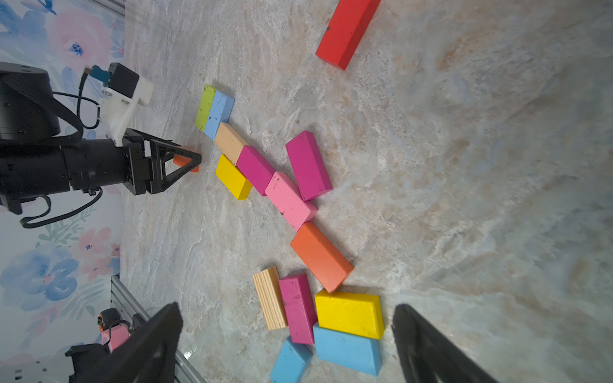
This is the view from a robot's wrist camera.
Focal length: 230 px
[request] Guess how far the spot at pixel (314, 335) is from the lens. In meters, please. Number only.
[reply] 0.222
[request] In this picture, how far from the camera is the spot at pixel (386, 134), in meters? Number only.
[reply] 0.199
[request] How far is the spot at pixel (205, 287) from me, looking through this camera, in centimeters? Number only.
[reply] 35.4
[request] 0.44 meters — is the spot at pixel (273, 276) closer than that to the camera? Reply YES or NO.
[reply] YES.
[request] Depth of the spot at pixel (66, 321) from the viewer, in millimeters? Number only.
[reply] 563
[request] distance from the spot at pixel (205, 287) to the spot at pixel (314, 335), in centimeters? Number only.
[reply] 21.6
